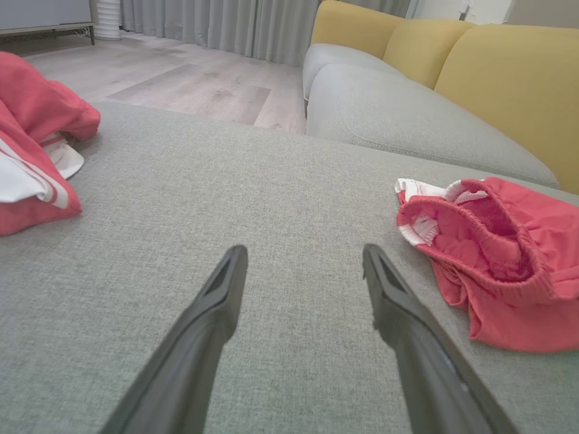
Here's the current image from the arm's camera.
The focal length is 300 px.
[request] What is the depth value of the spot at pixel (494, 55)? Tell me briefly.
[reply] Close to 105.9 cm.
[request] From the camera, how far is the yellow backrest at (569, 90)? Tell me briefly.
[reply] Close to 71.6 cm.
[request] Estimate the distance between the camera and the spot at pixel (67, 208). Tell me briefly.
[reply] Somewhere near 19.0 cm.
[request] What is the direct line distance between the yellow backrest at (569, 90) and the spot at pixel (342, 317)? Tell me briefly.
[reply] About 96.9 cm.
